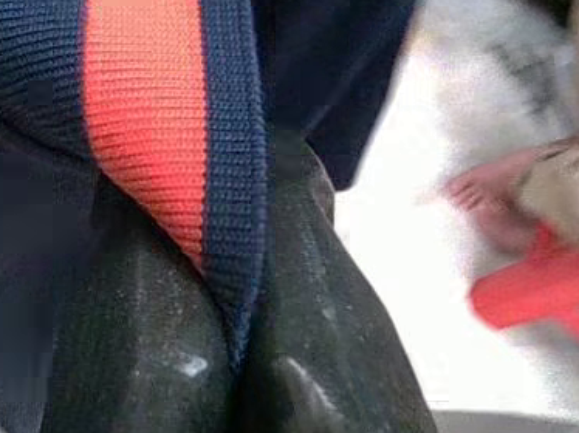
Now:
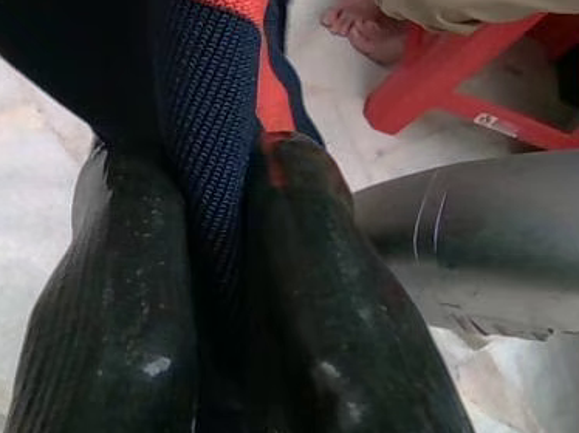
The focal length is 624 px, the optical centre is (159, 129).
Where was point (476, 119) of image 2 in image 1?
out of view
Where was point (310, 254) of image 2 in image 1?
on the gripper
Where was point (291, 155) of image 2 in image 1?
on the gripper
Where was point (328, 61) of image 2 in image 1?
[445, 229]
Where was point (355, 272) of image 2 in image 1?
on the gripper
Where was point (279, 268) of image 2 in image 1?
on the gripper
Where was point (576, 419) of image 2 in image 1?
out of view
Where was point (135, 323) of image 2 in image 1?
on the gripper
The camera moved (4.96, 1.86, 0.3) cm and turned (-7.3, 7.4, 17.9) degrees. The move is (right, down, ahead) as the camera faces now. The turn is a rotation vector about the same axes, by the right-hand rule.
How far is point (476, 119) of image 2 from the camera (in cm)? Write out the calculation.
In image 1: out of view, so can't triangulate
Depth: about 94.8 cm
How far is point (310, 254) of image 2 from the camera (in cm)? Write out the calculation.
In image 1: it moves with the camera, so can't triangulate
Depth: about 6.3 cm
